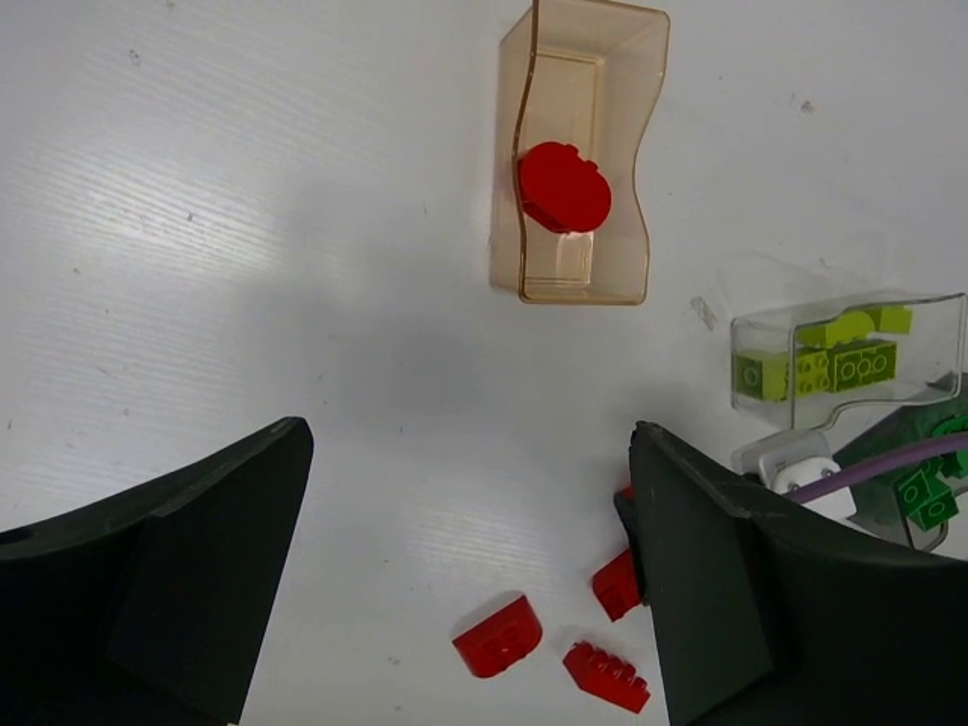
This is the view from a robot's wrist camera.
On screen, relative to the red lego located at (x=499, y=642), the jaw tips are higher.
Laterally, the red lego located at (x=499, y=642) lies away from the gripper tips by 1.7cm right.
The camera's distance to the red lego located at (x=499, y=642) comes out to 41.8cm.
